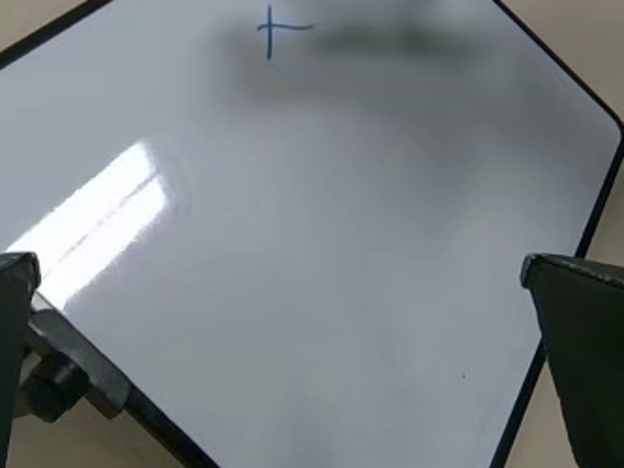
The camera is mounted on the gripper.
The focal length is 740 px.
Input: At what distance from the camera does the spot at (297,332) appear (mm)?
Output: Somewhere near 225 mm.
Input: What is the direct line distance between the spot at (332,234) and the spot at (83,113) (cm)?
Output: They're about 9.1 cm apart.
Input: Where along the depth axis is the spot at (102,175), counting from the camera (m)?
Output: It's about 0.212 m away.
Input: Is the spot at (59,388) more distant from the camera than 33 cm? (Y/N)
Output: N
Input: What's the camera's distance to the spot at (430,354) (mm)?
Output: Maybe 248 mm.
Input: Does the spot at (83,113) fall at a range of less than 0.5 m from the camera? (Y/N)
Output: Y
